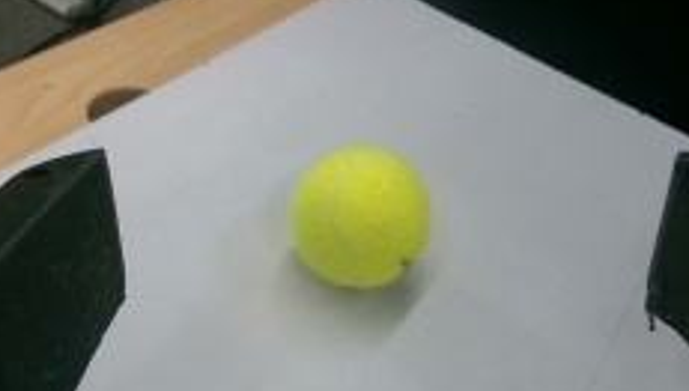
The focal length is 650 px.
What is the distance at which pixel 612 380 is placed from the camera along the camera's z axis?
12.04 inches

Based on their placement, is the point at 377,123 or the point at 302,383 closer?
the point at 302,383

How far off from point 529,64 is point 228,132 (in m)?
0.252

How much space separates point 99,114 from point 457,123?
0.233 metres

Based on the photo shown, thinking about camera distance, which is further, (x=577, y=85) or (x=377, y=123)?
(x=577, y=85)

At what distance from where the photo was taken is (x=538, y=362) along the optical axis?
0.306 metres

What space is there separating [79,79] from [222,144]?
13.1 centimetres

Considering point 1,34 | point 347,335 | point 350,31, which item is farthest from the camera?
point 1,34

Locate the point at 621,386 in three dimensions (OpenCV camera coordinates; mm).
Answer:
(134, 92, 305)

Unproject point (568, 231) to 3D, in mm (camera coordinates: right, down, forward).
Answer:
(131, 21, 378)

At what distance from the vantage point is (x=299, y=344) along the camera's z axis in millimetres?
291

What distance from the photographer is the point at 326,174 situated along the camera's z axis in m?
0.290

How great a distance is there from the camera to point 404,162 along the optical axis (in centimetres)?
30.0

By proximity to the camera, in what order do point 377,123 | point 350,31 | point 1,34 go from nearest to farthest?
point 377,123
point 350,31
point 1,34

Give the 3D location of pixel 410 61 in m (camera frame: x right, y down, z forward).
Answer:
(0.048, -0.098, 0.482)

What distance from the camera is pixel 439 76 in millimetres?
476

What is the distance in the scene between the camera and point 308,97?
43.0 centimetres

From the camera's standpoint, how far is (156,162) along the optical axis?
36.3 centimetres

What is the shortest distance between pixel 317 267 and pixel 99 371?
0.104 meters

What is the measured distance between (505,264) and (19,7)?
1669 mm

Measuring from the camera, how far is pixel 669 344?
32.8 centimetres

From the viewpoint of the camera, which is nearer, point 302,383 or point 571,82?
point 302,383

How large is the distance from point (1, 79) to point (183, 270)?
0.710 ft
